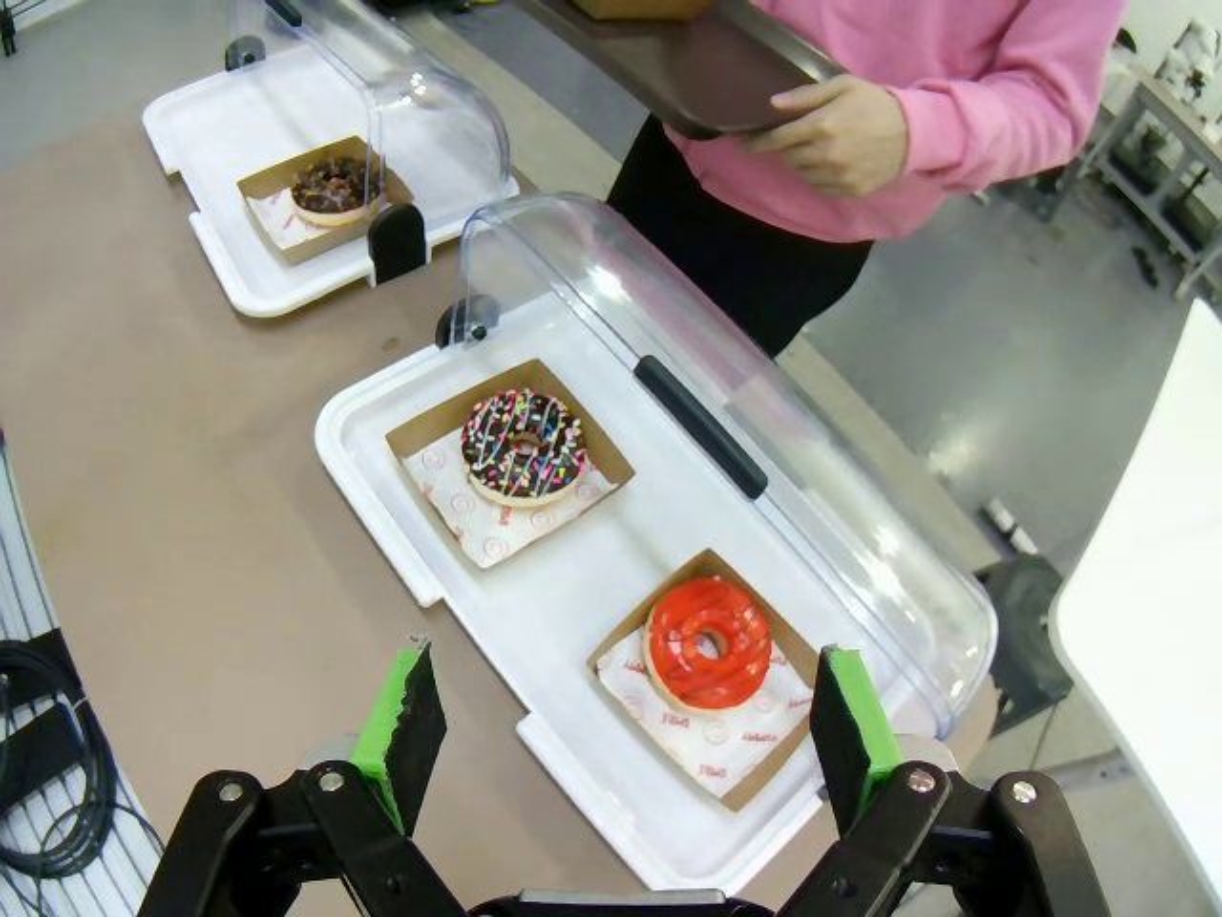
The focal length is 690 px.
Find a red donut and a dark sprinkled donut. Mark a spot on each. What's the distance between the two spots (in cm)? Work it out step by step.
Red donut: pixel (715, 677), depth ≈ 45.3 cm
Dark sprinkled donut: pixel (333, 182), depth ≈ 61.0 cm
Difference in the image plane ≈ 55.2 cm
Depth difference = 61.0 - 45.3 = 15.7 cm
Distance = √(difference in the image plane² + depth difference²) = √(55.2² + 15.7²) = 57.4 cm
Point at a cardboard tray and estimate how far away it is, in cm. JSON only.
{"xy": [707, 564], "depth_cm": 49.6}
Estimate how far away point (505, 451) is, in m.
0.496
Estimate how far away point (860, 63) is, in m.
0.531
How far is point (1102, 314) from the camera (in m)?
2.679
